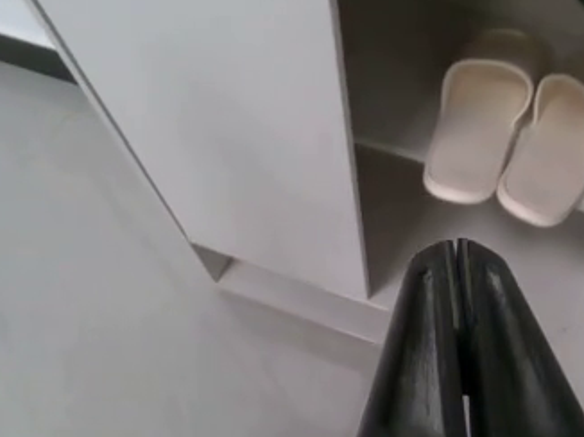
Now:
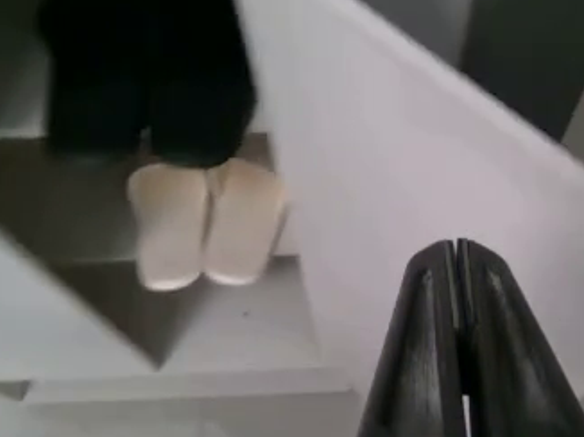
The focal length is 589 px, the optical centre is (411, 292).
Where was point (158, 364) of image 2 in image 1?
[371, 292]
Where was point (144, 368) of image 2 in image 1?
[360, 289]
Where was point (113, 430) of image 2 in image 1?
[296, 345]
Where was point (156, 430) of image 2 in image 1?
[337, 361]
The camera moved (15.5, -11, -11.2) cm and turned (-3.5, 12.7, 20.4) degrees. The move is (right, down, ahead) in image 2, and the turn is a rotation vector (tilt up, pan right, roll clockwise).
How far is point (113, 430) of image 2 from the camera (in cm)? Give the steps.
Match in image 1: (296, 345)
Lens distortion: small
Corrected for the turn = (296, 345) rotated by (3.5, -12.7, -20.4) degrees = (178, 375)
Disparity in x = 178 - 113 = 65 px
Pixels from centre = 178 - 411 = -233 px
Depth = (focal length * move right - pixels from centre * move ahead) / disparity = (589 * 15.5 - (-233) * (-11.2)) / 65 = (9129.5 - 2609.6) / 65 = 6519.9 / 65 = 100.3 cm
